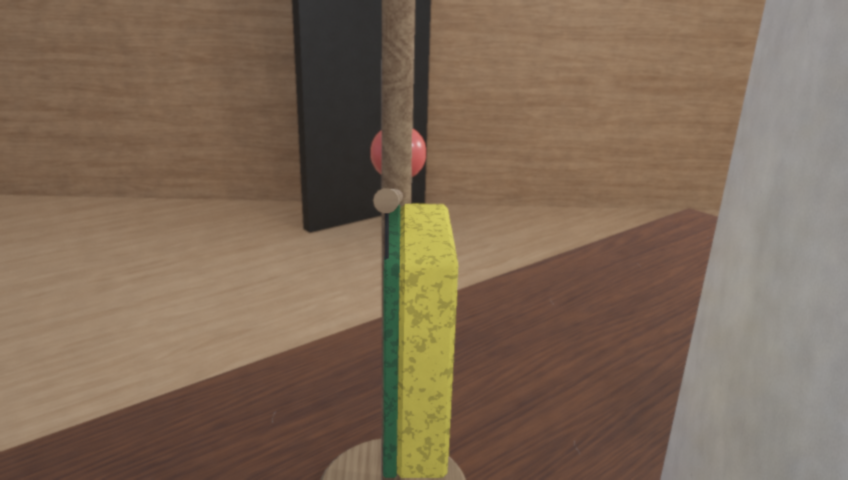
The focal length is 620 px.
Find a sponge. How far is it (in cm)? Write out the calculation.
Location: (418, 341)
Endpoints: (384, 340), (453, 341)
Apparent size = √((453 - 384)² + (341 - 340)²) = 69 px
Actual size ≈ 2.7 cm
Depth = focal length · actual size / apparent size = 620 · 2.7 / 69 = 24.3 cm
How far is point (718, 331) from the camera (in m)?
0.311
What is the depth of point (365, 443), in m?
0.531
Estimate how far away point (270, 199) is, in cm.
309.1
